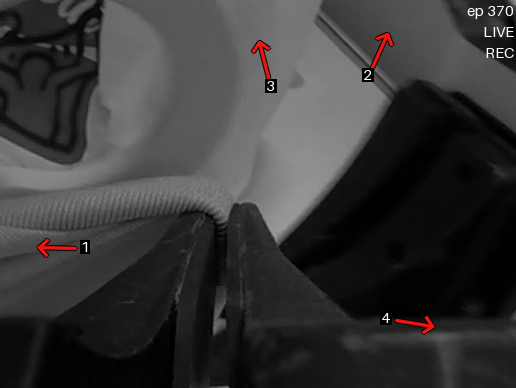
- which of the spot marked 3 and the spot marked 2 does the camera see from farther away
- The spot marked 2 is more distant.
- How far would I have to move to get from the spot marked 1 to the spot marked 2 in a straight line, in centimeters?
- It comes to 72.9 centimeters.
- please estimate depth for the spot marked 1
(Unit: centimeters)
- About 14.2 centimeters from the camera.
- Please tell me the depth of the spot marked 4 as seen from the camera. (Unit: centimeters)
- That's 3.5 centimeters.
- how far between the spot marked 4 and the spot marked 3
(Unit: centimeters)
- I'd say 40.6 centimeters.
